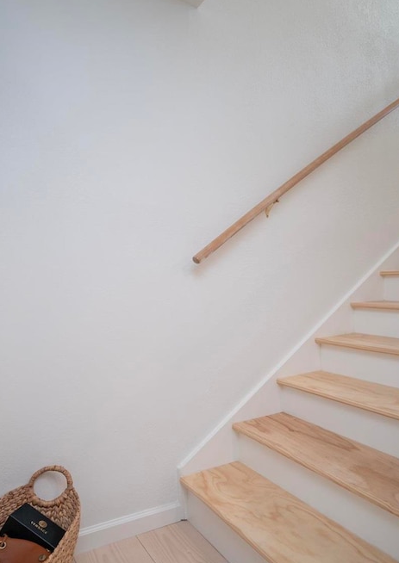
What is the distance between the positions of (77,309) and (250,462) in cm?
101

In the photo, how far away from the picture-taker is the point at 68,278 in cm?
141

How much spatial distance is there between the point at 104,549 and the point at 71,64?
1.83m

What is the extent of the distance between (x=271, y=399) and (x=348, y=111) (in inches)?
63.2

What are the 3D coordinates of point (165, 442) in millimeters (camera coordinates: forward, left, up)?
(1616, 142, -671)

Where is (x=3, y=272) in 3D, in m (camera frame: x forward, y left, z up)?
(1.29, 0.67, 0.03)

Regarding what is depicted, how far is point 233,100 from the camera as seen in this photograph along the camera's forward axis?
179 cm

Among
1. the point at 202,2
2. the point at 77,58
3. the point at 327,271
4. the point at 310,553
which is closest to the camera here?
the point at 310,553

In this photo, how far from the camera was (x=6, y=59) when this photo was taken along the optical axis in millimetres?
1293

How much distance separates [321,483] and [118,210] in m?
1.22

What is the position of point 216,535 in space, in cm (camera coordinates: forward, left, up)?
(147, -6, -95)

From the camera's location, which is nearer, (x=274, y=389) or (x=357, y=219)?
(x=274, y=389)

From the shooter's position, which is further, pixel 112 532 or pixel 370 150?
pixel 370 150

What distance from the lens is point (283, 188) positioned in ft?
6.00

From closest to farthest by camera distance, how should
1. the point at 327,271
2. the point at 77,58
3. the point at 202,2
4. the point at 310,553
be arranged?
the point at 310,553 → the point at 77,58 → the point at 202,2 → the point at 327,271

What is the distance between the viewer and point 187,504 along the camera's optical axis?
64.9 inches

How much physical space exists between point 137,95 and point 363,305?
151 cm

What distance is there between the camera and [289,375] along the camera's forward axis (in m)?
1.93

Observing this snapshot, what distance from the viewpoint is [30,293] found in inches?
52.6

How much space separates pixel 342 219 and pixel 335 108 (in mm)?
598

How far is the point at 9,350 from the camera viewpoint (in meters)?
1.30

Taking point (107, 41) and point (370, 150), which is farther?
point (370, 150)

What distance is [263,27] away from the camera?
1.89 metres
